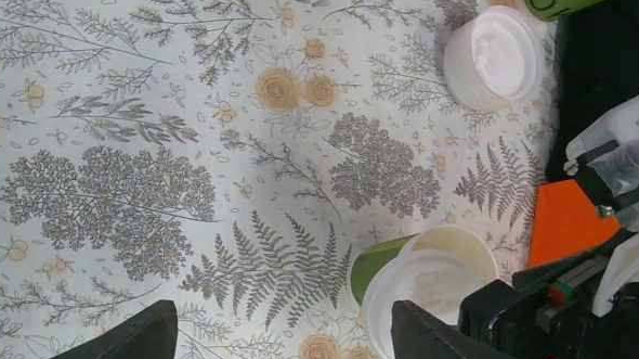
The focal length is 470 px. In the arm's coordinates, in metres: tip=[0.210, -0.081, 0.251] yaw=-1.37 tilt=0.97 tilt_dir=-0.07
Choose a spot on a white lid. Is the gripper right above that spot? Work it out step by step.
White lid: pixel (427, 278)
Spot straight below the gripper: (182, 281)
Error right in the picture ≈ 0.149 m
Error up in the picture ≈ 0.004 m
Picture right, in the arm's axes = (cos(yaw), sin(yaw)) = (cos(-1.37), sin(-1.37)) = (0.199, -0.980)
Picture up, in the arm's axes = (-sin(yaw), cos(yaw)) = (0.980, 0.199)
Move = error right * picture right + error up * picture up = 0.149 * (0.199, -0.980) + 0.004 * (0.980, 0.199) = (0.034, -0.145) m
New position = tip + move = (0.210, -0.081) + (0.034, -0.145) = (0.244, -0.226) m
Distance to move = sqrt(0.034^2 + (-0.145)^2) = 0.149 m
Lined up (within 0.02 m)? 0.149 >= 0.02, so no
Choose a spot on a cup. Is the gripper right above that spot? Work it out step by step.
Cup: pixel (493, 50)
Spot straight below the gripper: (182, 281)
Error right in the picture ≈ 0.287 m
Error up in the picture ≈ 0.221 m
Picture right, in the arm's axes = (cos(yaw), sin(yaw)) = (cos(-1.37), sin(-1.37)) = (0.199, -0.980)
Picture up, in the arm's axes = (-sin(yaw), cos(yaw)) = (0.980, 0.199)
Move = error right * picture right + error up * picture up = 0.287 * (0.199, -0.980) + 0.221 * (0.980, 0.199) = (0.274, -0.237) m
New position = tip + move = (0.210, -0.081) + (0.274, -0.237) = (0.484, -0.318) m
Distance to move = sqrt(0.274^2 + (-0.237)^2) = 0.362 m
Lined up (within 0.02 m)? 0.362 >= 0.02, so no
